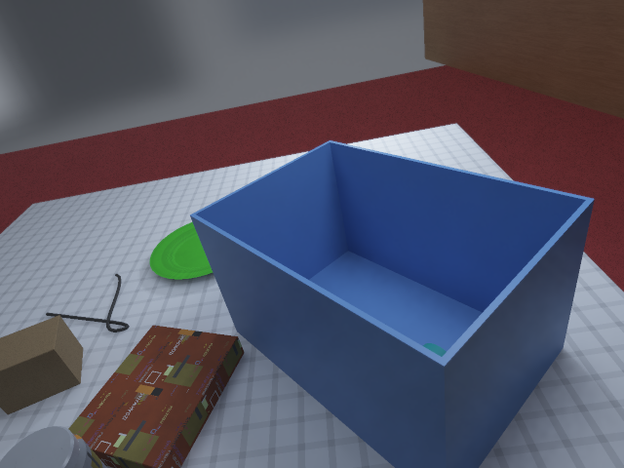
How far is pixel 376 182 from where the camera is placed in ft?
2.080

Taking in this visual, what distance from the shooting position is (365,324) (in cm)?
34.3

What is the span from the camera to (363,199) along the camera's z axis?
2.225 ft

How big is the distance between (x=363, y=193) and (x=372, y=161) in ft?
0.225

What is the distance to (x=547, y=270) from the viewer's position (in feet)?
1.258

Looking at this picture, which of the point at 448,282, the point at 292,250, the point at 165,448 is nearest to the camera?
the point at 165,448

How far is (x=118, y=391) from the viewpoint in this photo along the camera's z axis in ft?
1.852

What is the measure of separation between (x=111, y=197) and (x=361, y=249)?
830mm

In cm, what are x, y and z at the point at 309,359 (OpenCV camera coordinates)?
(-0.3, 14.4, 48.2)

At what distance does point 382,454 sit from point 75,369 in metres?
0.475

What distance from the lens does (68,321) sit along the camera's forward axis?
2.533 feet

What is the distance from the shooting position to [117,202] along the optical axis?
1184mm

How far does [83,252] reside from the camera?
980 mm

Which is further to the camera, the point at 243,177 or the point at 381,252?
the point at 243,177

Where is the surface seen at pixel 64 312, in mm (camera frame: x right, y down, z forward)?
(-470, 149, 797)

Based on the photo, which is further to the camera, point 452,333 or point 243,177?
point 243,177

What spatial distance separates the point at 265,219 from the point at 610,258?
177.8 centimetres

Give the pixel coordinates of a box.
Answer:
(38, 364)
